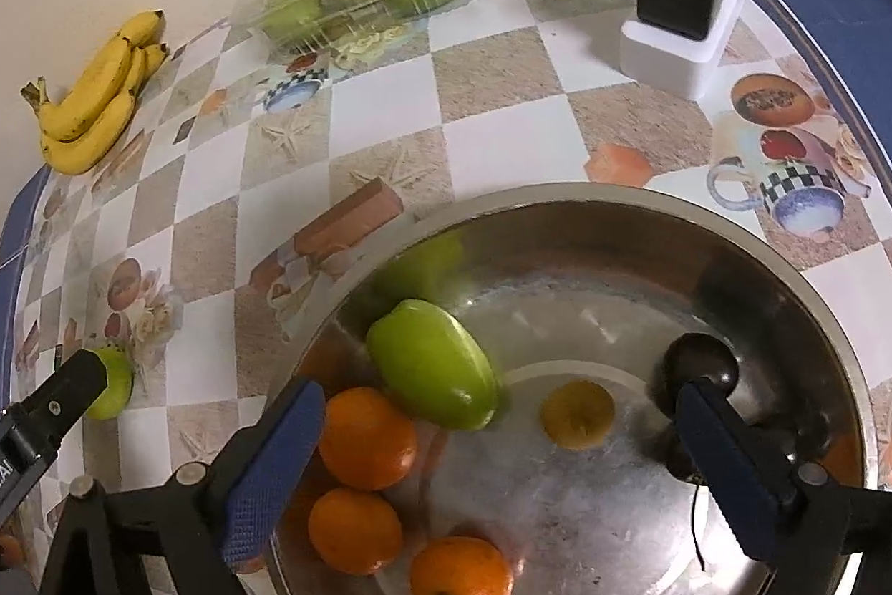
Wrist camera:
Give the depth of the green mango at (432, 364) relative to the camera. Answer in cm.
14.8cm
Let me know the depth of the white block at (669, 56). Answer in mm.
185mm
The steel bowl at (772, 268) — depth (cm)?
13.4cm
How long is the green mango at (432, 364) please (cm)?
5.4cm
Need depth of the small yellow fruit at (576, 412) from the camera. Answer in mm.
142mm
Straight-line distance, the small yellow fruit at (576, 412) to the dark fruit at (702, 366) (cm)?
4.7cm
